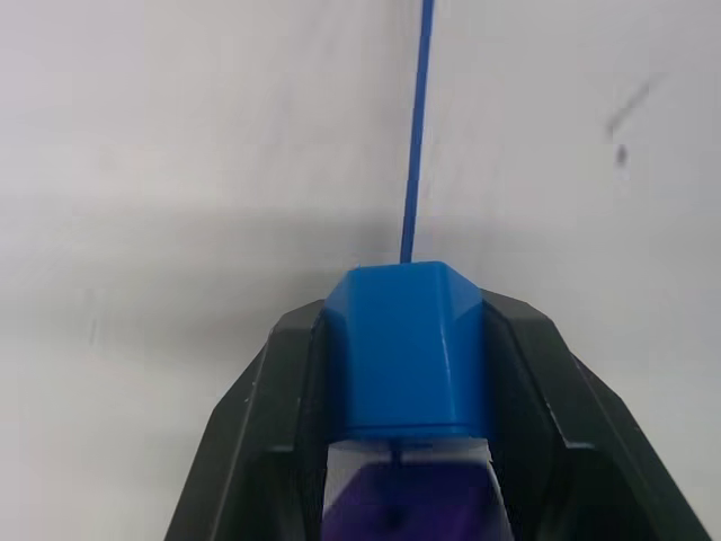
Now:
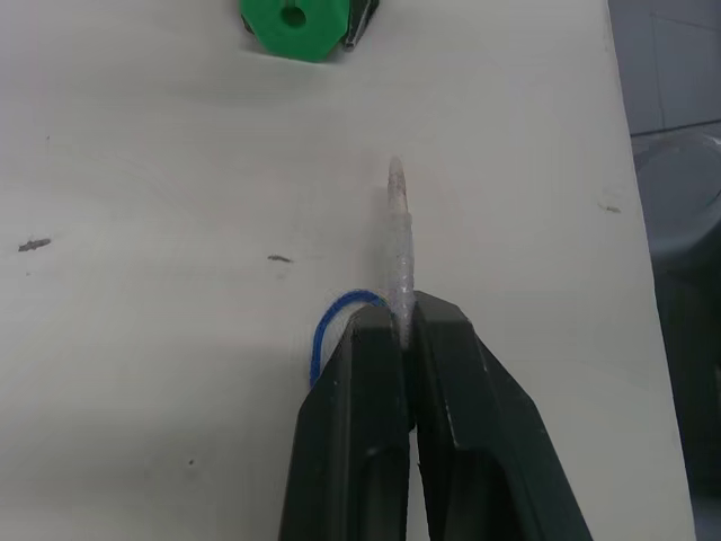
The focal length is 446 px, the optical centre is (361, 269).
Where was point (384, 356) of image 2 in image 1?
on the gripper
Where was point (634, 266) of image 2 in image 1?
out of view
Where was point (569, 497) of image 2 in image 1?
on the gripper
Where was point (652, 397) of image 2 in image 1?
out of view
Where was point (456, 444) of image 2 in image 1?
on the gripper
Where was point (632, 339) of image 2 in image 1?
out of view
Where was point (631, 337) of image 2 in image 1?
out of view
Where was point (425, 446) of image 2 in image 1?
on the gripper
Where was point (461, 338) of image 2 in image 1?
on the gripper
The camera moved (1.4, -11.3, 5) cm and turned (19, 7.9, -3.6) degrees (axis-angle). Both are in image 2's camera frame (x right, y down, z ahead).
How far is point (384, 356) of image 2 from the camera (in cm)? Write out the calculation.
Match in image 1: it moves with the camera, so can't triangulate
Depth ≈ 7.0 cm
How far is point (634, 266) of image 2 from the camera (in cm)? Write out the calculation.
Match in image 1: out of view, so can't triangulate
Depth ≈ 11.6 cm
